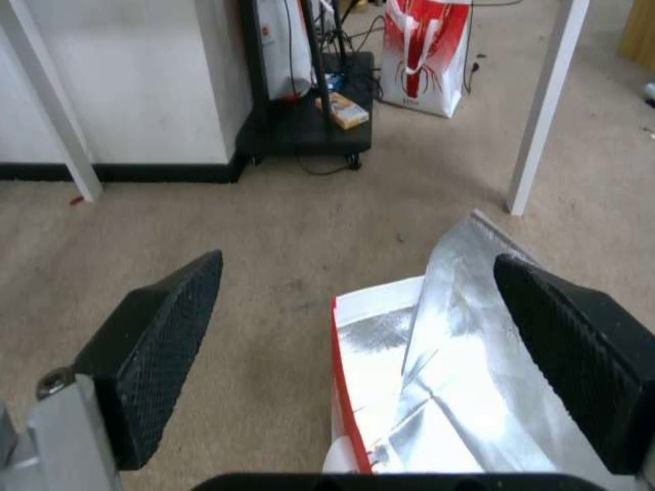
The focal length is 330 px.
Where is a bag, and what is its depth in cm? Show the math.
Position in the image: (426, 31)
Opposite edges: (383, 53), (465, 59)
Span in the image = √((465 − 383)² + (59 − 53)²) = 82 px
Physical span ≈ 28.5 cm
Depth = focal length × physical span / span in the image = 330 × 28.5 / 82 = 114.7 cm
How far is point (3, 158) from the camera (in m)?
1.044
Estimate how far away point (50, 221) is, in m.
0.919
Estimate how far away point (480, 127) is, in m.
1.127
